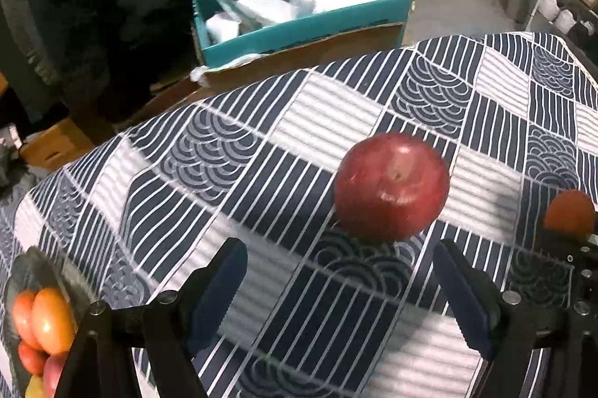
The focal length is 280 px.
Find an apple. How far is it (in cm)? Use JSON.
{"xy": [390, 186], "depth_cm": 14.9}
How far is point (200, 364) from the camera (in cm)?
12.7
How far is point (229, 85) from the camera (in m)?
0.384
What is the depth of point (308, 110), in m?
0.229
